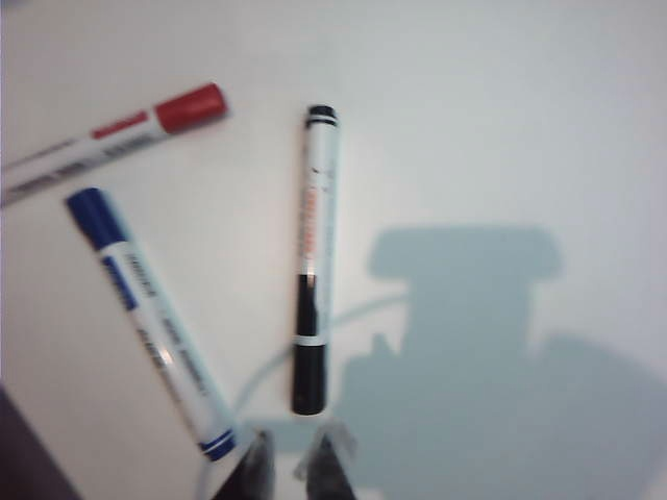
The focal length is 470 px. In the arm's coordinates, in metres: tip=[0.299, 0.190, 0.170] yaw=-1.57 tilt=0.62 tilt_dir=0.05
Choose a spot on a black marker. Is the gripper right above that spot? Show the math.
Black marker: at (309, 385)
Where the gripper would land: (334, 345)
Error right in the picture ≈ -0.010 m
Error up in the picture ≈ -0.016 m
Picture right, in the arm's axes = (cos(yaw), sin(yaw)) = (cos(-1.57), sin(-1.57)) = (0.001, -1.000)
Picture up, in the arm's axes = (-sin(yaw), cos(yaw)) = (1.000, 0.001)
Move = error right · picture right + error up · picture up = -0.010 · (0.001, -1.000) + (-0.016) · (1.000, 0.001) = (-0.016, 0.010) m
Target = tip + move = (0.299, 0.190) + (-0.016, 0.010) = (0.283, 0.200) m
Distance to move = √((-0.016)² + 0.010²) = 0.019 m
Lined up (within 0.02 m)? 0.019 < 0.02, so yes
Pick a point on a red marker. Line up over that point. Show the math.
Red marker: at (174, 115)
Where the gripper would land: (334, 345)
Error right in the picture ≈ -0.078 m
Error up in the picture ≈ 0.110 m
Picture right, in the arm's axes = (cos(yaw), sin(yaw)) = (cos(-1.57), sin(-1.57)) = (0.001, -1.000)
Picture up, in the arm's axes = (-sin(yaw), cos(yaw)) = (1.000, 0.001)
Move = error right · picture right + error up · picture up = -0.078 · (0.001, -1.000) + 0.110 · (1.000, 0.001) = (0.110, 0.078) m
Target = tip + move = (0.299, 0.190) + (0.110, 0.078) = (0.409, 0.268) m
Distance to move = √(0.110² + 0.078²) = 0.135 m
Lined up before moving (within 0.02 m)? 0.135 ≥ 0.02, so no
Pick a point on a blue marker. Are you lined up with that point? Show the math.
Blue marker: at (165, 341)
Where the gripper would land: (334, 345)
Error right in the picture ≈ -0.078 m
Error up in the picture ≈ 0.003 m
Picture right, in the arm's axes = (cos(yaw), sin(yaw)) = (cos(-1.57), sin(-1.57)) = (0.001, -1.000)
Picture up, in the arm's axes = (-sin(yaw), cos(yaw)) = (1.000, 0.001)
Move = error right · picture right + error up · picture up = -0.078 · (0.001, -1.000) + 0.003 · (1.000, 0.001) = (0.003, 0.078) m
Target = tip + move = (0.299, 0.190) + (0.003, 0.078) = (0.302, 0.268) m
Distance to move = √(0.003² + 0.078²) = 0.078 m
Lined up (within 0.02 m)? 0.078 ≥ 0.02, so no
